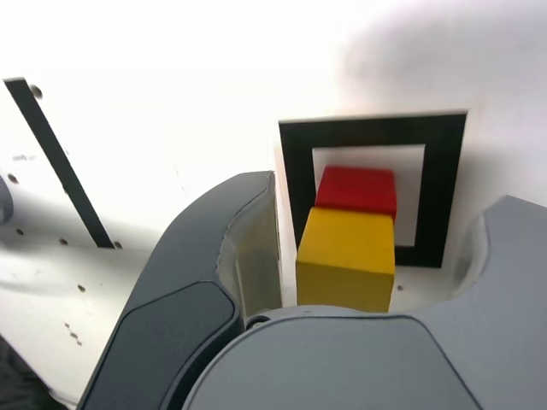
How far does the camera sit from the point at column 288, row 164?
A: 9.7 cm
B: 20.6 cm
=> B
What's the depth of the point at column 360, row 90 in this frame?
A: 9.2 cm
B: 17.1 cm
=> B
What is the distance between the camera and the point at column 501, row 14?
A: 14.0 cm
B: 7.5 cm
=> A
Give me the depth of the point at column 132, row 368.
A: 3.5 cm
B: 6.0 cm
=> B
What is the depth value of the point at column 178, row 68?
A: 19.0 cm
B: 12.2 cm
=> A
What distance separates the point at column 297, row 177 from the camera?
A: 21.0 cm
B: 13.1 cm
=> A
What's the depth to the point at column 294, row 284?
A: 40.7 cm
B: 26.4 cm
C: 62.7 cm
=> B
